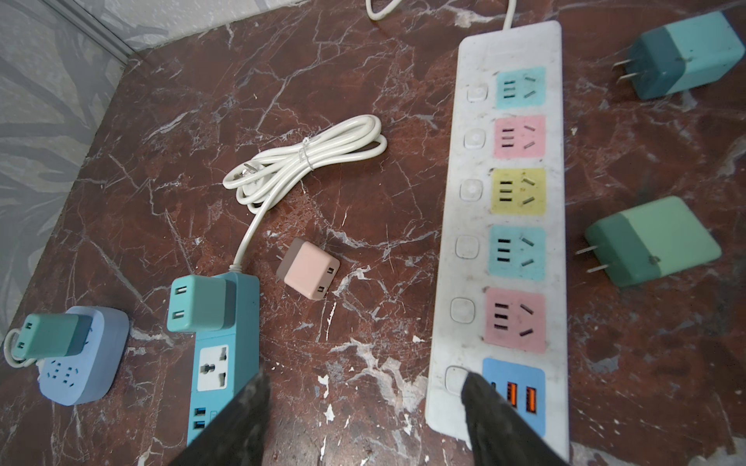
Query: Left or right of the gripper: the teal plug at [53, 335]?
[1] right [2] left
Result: [2] left
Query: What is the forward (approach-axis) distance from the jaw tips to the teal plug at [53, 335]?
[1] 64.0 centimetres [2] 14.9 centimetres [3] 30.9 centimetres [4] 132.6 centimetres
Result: [2] 14.9 centimetres
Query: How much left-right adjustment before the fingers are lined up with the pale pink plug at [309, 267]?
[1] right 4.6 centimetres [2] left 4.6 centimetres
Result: [2] left 4.6 centimetres
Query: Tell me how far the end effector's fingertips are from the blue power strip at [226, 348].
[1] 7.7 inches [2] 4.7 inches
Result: [1] 7.7 inches
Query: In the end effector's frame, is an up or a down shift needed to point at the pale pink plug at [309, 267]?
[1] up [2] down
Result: [2] down
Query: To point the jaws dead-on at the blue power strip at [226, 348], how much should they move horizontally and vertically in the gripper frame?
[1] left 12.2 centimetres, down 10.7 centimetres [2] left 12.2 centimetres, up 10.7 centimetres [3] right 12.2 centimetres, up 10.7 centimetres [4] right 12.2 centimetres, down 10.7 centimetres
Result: [1] left 12.2 centimetres, down 10.7 centimetres
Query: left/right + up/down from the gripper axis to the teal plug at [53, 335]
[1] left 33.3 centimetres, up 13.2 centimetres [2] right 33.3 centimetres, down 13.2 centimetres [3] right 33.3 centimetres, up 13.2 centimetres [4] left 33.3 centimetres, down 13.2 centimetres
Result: [4] left 33.3 centimetres, down 13.2 centimetres
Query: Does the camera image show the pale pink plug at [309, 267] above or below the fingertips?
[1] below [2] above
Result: [2] above
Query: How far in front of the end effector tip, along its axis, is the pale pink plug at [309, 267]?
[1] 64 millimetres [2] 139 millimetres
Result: [2] 139 millimetres
